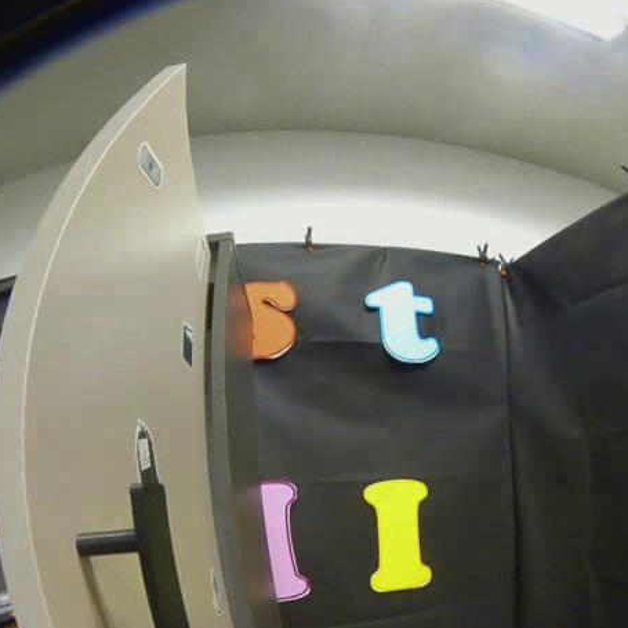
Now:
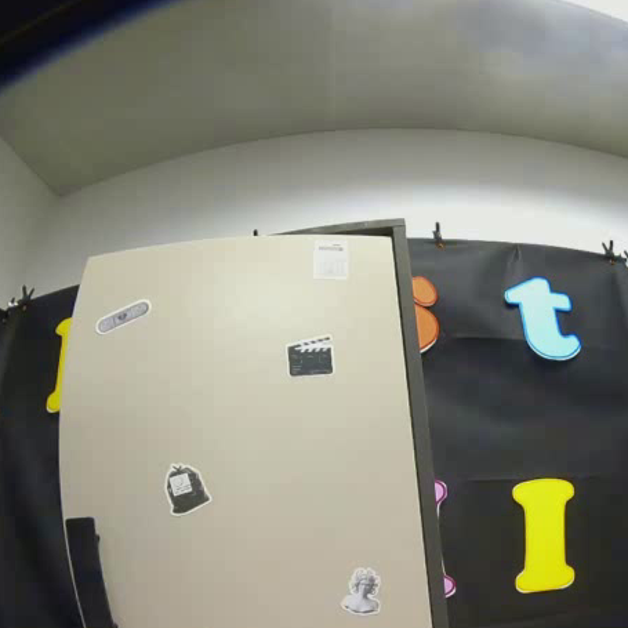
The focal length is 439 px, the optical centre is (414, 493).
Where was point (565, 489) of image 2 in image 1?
[418, 489]
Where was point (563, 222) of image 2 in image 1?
[442, 225]
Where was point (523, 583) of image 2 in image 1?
[378, 582]
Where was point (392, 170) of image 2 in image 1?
[281, 172]
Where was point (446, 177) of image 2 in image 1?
[331, 179]
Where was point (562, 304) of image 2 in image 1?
[424, 307]
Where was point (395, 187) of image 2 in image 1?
[281, 189]
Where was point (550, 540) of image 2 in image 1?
[404, 540]
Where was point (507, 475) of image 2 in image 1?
[359, 476]
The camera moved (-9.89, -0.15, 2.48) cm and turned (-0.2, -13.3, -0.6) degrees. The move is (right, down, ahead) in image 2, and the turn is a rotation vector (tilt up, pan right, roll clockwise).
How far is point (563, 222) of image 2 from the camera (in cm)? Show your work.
Match in image 1: (442, 225)
Lens distortion: too large to triangulate
Depth by eye ≈ 101.5 cm
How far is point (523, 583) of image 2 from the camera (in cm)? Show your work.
Match in image 1: (378, 582)
Lens distortion: too large to triangulate
Depth by eye ≈ 92.1 cm
